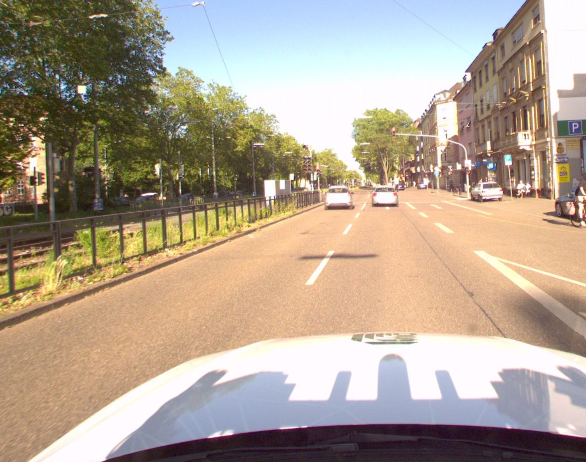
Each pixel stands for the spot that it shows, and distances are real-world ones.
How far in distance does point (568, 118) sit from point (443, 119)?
148 feet

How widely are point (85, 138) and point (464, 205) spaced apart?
3411 cm

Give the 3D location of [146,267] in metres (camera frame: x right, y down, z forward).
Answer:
(-2.51, 0.60, 8.06)

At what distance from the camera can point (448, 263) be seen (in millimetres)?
7325

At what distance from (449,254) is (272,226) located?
26.7 ft

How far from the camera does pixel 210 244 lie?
10.6 metres

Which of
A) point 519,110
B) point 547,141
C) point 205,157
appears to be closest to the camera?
point 547,141

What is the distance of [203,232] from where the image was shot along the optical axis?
1284cm

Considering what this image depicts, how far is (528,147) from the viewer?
26.0m

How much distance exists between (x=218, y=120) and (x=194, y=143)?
5161 mm

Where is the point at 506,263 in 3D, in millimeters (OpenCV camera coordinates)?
(3975, 645, 6932)

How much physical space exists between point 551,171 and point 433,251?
20879 mm

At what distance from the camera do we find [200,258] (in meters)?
9.29

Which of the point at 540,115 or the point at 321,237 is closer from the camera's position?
the point at 321,237

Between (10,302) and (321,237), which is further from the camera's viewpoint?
(321,237)

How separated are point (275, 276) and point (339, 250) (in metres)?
2.70

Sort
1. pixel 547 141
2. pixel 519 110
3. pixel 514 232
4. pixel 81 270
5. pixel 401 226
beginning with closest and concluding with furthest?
1. pixel 81 270
2. pixel 514 232
3. pixel 401 226
4. pixel 547 141
5. pixel 519 110

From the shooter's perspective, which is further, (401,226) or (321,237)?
(401,226)

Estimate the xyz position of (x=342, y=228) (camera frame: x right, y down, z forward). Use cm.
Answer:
(170, -6, 1336)

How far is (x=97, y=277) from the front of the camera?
7.13m

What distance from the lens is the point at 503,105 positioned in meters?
31.7

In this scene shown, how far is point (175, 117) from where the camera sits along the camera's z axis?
52894 mm

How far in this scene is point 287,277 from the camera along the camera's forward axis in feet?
23.0
